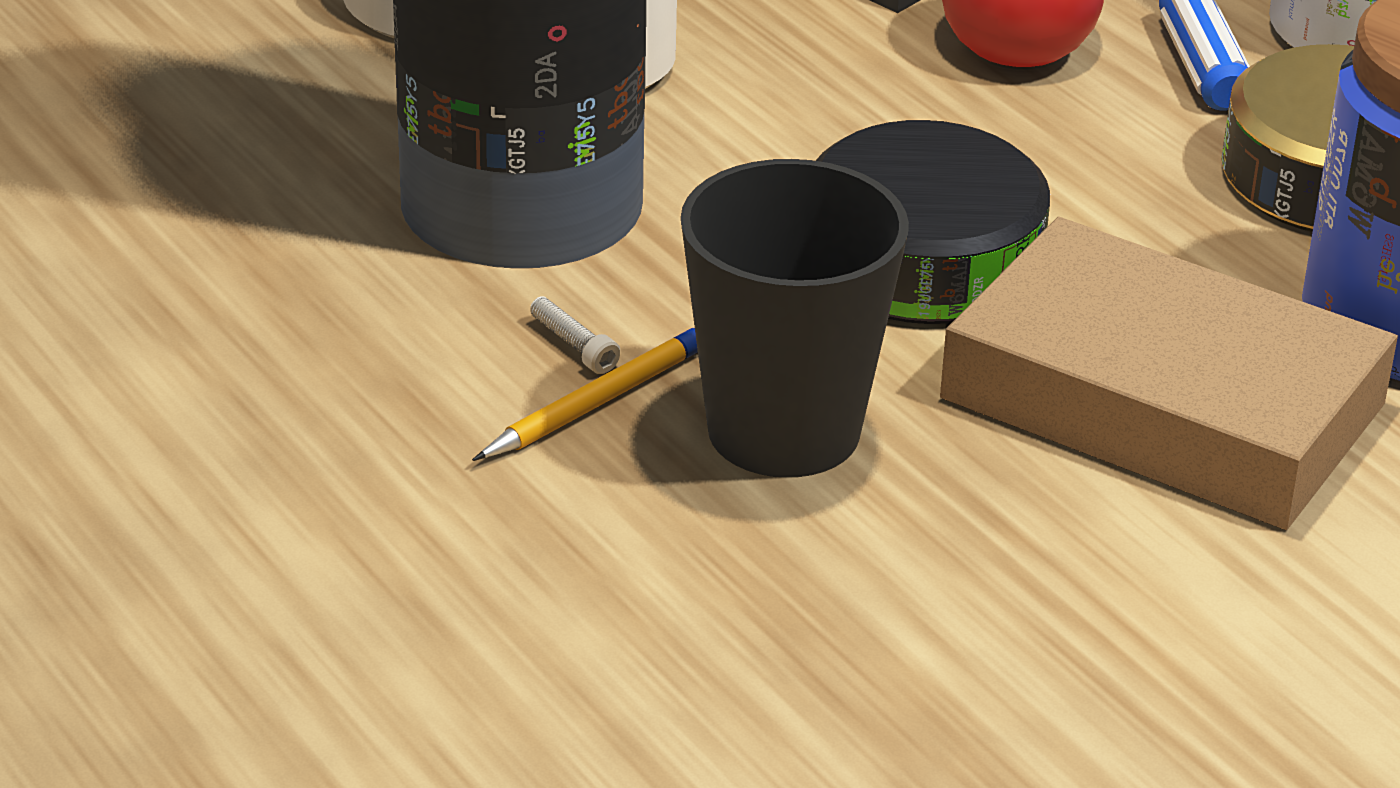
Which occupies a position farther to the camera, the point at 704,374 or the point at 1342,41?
the point at 1342,41

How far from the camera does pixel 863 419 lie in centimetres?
104.5

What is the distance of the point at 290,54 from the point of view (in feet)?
4.074

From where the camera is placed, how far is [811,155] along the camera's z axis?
1193 millimetres

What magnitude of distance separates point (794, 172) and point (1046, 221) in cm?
12.0

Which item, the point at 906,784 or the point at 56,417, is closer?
the point at 906,784

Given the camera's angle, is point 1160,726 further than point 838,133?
No

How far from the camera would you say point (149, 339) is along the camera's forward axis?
109.0cm

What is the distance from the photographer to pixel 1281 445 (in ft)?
3.310

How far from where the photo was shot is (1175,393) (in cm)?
103.0

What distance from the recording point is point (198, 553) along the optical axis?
1.000m

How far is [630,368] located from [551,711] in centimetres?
16.2

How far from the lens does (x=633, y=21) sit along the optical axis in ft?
3.603

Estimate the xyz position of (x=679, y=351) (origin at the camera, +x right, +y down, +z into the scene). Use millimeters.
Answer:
(-7, -14, 1081)

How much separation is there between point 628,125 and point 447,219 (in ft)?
0.236

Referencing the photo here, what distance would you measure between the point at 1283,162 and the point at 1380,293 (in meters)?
0.095

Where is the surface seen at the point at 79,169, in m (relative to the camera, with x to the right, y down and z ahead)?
(-0.227, -0.082, 1.173)
